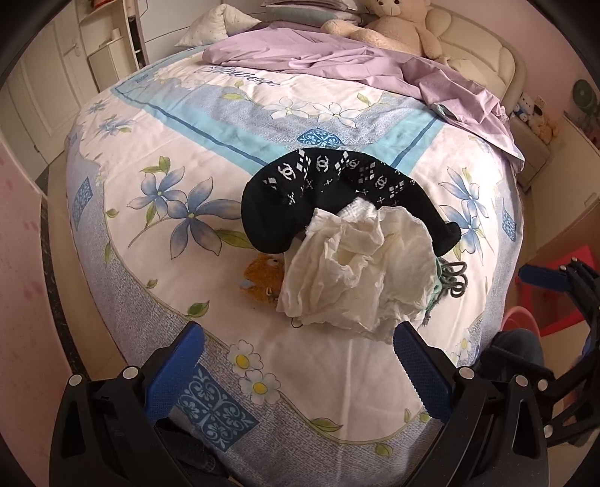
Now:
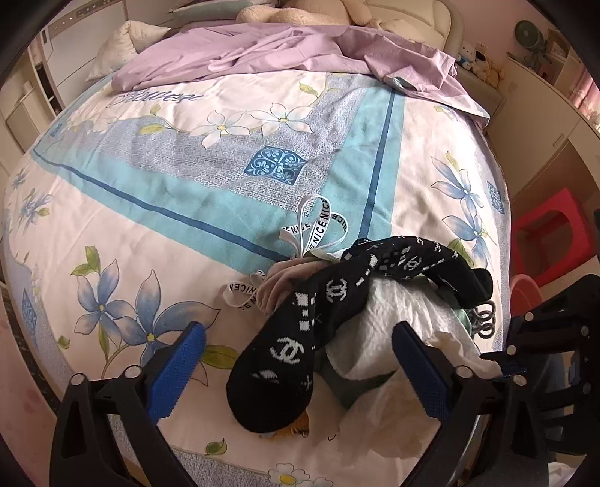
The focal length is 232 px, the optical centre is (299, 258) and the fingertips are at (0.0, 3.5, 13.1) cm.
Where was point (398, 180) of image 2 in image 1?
[412, 173]
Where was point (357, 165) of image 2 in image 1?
[381, 155]
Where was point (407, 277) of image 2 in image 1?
[381, 199]
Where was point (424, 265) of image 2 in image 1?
[389, 184]
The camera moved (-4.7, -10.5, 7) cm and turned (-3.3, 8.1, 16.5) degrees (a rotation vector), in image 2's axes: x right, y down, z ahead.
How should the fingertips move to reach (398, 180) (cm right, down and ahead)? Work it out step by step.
Match in image 1: (412, 173)
Lens distortion: too large to triangulate
Depth ≈ 29.8 cm
Right of the camera ≈ 14.2 cm
Down from the camera ≈ -11.2 cm
From the fingertips = (right, down, depth) − fingertips = (14.2, -11.2, 29.8) − (0.0, 3.5, 13.1) = (14.2, -14.7, 16.7) cm
If I closed now, would that point be between the fingertips? no
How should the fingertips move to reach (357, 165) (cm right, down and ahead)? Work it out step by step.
Match in image 1: (381, 155)
Lens distortion: too large to triangulate
Depth ≈ 30.7 cm
Right of the camera ≈ 8.2 cm
Down from the camera ≈ -13.3 cm
From the fingertips = (right, down, depth) − fingertips = (8.2, -13.3, 30.7) − (0.0, 3.5, 13.1) = (8.2, -16.8, 17.6) cm
If I closed now, would that point be between the fingertips? no
